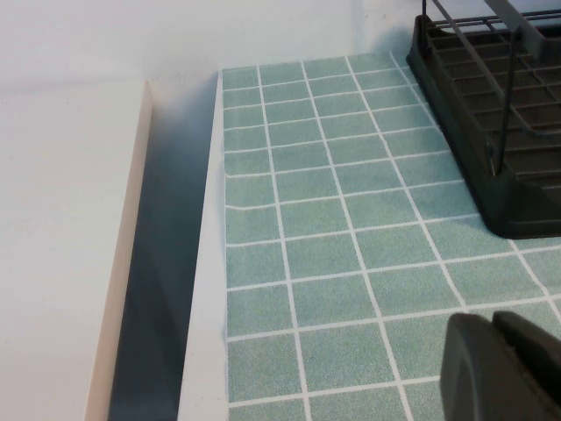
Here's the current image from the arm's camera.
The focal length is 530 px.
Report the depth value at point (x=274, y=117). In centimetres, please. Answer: It's roughly 52.0 cm from the lens.
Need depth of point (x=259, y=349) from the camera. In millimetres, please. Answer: It's 309 mm away.
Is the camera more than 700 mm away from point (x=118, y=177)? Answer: no
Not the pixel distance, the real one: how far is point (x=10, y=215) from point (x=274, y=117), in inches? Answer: Looks like 9.7 in.
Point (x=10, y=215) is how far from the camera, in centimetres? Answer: It's about 43.1 cm away.
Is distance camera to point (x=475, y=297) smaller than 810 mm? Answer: yes
